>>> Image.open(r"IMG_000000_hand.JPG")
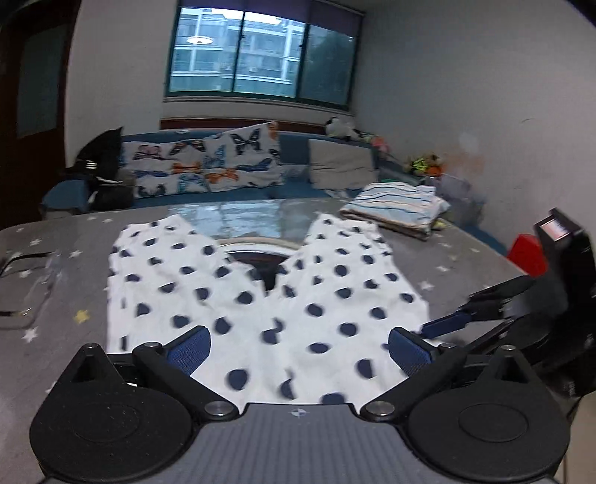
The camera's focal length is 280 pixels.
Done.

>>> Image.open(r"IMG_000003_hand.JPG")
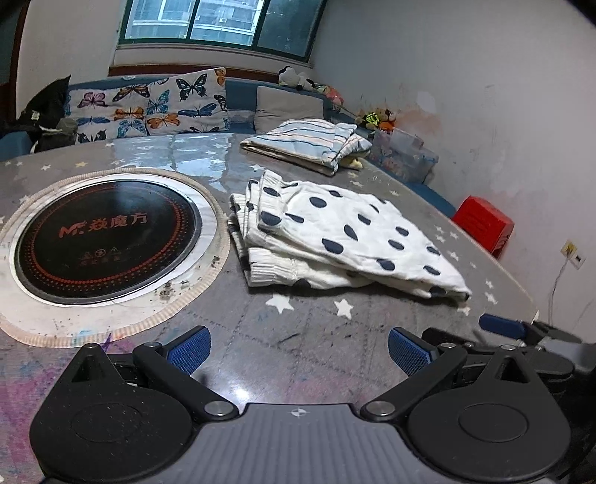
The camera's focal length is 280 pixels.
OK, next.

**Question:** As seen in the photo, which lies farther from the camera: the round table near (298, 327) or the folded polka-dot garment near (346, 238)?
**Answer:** The folded polka-dot garment.

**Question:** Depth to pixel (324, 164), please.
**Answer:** 0.48 m.

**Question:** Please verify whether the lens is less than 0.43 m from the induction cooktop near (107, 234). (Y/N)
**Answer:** Y.

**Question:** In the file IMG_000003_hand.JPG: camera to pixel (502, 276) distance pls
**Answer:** 0.40 m.

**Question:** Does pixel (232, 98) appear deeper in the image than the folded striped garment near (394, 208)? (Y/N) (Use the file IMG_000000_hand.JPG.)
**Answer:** Y.

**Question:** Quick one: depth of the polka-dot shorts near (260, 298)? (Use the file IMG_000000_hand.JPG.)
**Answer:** 0.30 m.

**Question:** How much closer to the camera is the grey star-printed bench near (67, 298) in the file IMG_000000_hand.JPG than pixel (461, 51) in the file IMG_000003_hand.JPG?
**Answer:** 0.98 m.

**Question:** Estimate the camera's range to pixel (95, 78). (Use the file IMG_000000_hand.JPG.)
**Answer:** 1.21 m.

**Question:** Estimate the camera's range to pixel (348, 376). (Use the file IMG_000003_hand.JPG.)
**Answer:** 0.19 m.

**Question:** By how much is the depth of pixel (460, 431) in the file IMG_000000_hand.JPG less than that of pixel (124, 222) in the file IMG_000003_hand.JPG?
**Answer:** 0.22 m.

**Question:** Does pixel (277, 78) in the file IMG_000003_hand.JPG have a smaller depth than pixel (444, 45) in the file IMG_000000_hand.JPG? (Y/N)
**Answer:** N.

